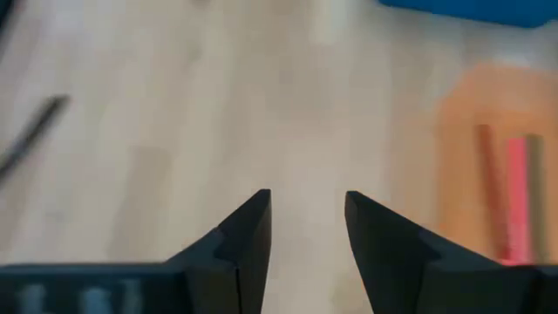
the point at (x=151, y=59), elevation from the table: 0.000 m
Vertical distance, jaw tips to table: 0.202 m
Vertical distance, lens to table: 0.312 m
